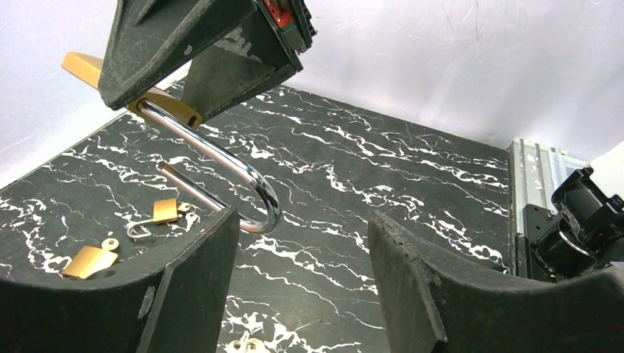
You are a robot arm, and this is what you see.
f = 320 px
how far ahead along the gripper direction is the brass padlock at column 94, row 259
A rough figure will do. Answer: 3 inches more.
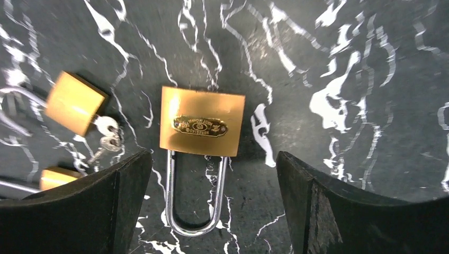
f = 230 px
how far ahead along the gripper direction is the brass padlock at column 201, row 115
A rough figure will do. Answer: 1 inch more.
